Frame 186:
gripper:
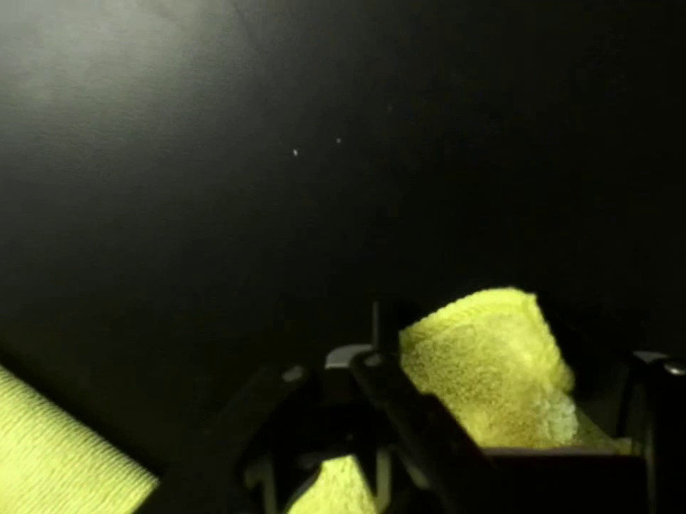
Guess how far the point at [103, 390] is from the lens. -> About 198 millimetres
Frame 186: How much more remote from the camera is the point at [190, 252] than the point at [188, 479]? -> About 93 millimetres
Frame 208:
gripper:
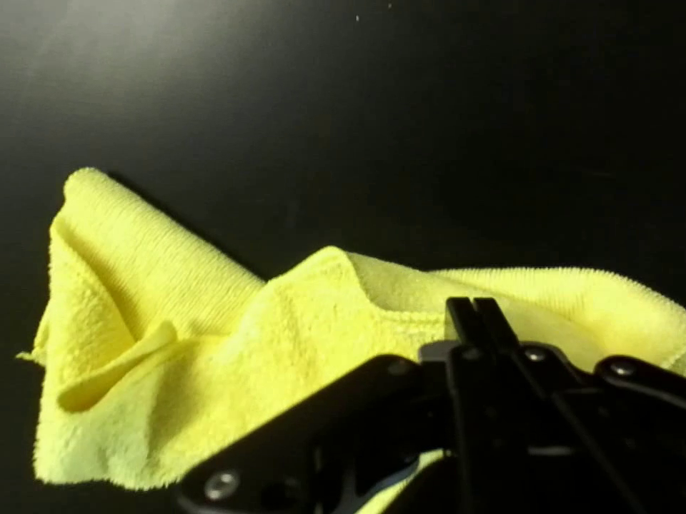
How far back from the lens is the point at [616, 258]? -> About 221 millimetres
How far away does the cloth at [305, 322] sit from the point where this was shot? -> About 236 millimetres
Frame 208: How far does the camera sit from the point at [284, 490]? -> About 87 millimetres
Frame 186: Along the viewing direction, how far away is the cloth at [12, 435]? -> About 192 millimetres
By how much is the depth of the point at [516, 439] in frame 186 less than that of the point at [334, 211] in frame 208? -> 88 millimetres
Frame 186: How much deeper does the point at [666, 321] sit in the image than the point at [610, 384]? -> About 33 millimetres
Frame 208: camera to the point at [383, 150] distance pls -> About 234 millimetres
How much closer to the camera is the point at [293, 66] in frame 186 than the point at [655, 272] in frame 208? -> 55 millimetres
